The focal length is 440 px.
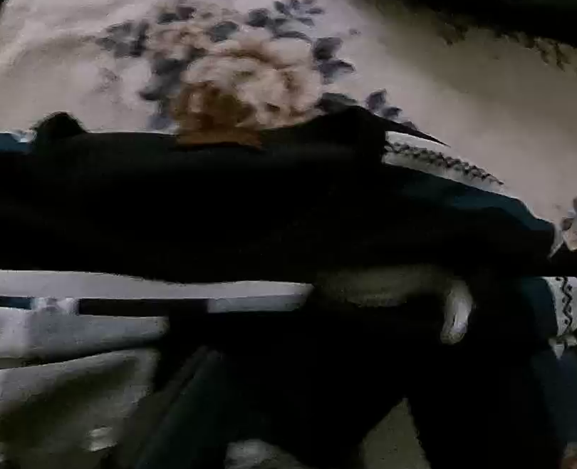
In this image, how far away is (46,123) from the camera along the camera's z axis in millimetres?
228

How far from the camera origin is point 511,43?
1.174ft

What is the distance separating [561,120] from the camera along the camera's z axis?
0.33 metres

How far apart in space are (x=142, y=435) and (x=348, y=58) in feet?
0.94

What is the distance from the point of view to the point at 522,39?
14.36 inches

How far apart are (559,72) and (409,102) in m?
0.21

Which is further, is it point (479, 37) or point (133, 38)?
point (479, 37)

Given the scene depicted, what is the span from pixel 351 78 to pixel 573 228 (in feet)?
0.68

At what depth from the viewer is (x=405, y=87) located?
0.986ft

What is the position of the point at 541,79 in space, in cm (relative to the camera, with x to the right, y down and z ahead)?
(23.7, -15.2, 34.8)

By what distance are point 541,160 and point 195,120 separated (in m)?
0.27

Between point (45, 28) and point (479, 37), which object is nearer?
point (45, 28)

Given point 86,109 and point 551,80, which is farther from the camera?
point 551,80

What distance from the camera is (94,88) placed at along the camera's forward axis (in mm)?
265

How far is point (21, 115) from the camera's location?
0.25 meters

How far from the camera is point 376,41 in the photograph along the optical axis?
1.032ft

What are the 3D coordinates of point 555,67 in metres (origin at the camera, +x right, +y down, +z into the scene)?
(0.269, -0.177, 0.363)

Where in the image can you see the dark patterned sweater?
(215, 210)
